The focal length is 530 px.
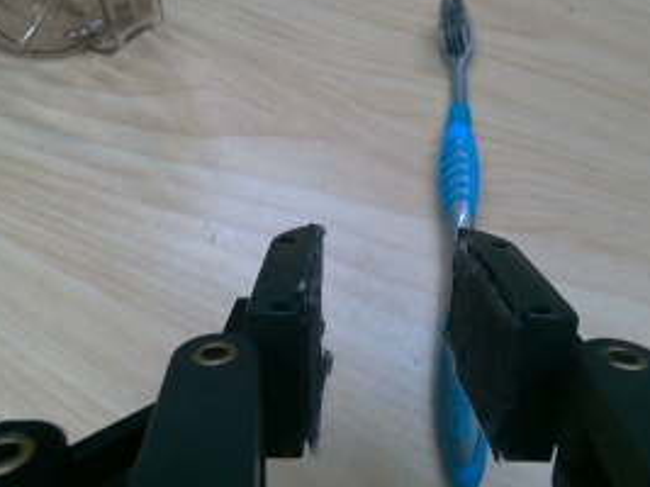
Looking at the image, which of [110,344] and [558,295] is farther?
[110,344]

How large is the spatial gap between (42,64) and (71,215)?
7.6 cm

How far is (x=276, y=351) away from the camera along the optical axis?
2.98 inches

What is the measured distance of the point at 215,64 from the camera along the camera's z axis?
8.35 inches

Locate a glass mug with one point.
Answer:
(49, 3)

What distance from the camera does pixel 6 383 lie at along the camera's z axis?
14.8cm

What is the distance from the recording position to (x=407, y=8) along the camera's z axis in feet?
0.759

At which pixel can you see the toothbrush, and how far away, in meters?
(458, 169), 0.172 meters

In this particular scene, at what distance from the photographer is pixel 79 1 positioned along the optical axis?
0.637ft

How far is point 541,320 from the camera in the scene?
2.78 inches

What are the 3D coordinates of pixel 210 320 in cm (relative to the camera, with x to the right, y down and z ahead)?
(-3.4, 2.3, 15.8)

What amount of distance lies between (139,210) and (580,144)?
159 millimetres

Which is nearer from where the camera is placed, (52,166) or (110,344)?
(110,344)

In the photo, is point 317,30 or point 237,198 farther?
point 317,30

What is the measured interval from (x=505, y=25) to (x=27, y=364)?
220 millimetres

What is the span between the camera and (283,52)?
0.709 feet

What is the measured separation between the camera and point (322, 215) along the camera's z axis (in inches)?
6.96

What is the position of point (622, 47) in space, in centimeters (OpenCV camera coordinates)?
(12.7, -8.4, 22.1)

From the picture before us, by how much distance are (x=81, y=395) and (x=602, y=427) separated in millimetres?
133
